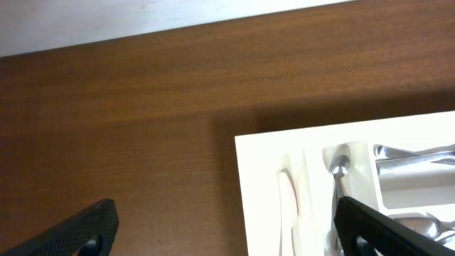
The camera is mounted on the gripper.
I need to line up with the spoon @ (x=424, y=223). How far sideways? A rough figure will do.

Right 274 mm.

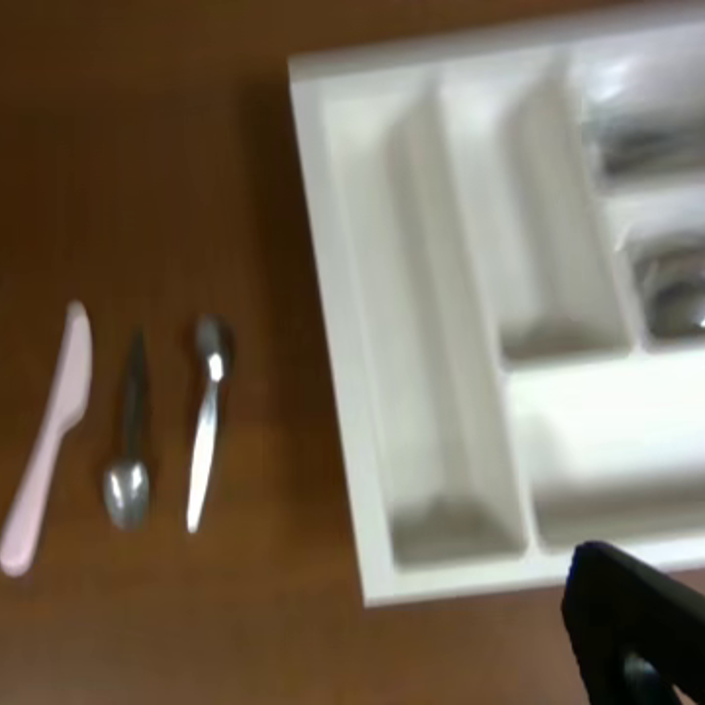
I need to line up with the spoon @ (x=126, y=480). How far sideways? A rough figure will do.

Left 93 mm.

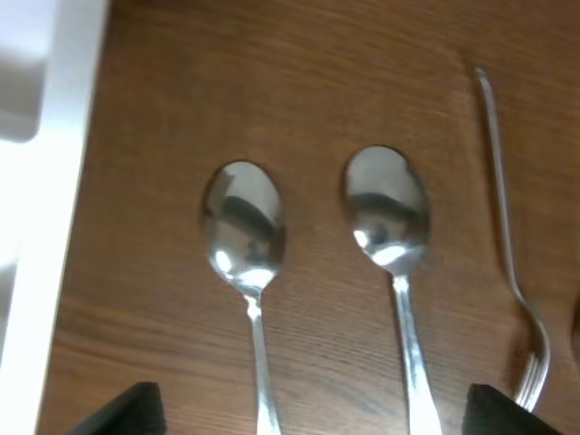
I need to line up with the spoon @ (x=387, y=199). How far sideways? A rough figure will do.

Right 41 mm.

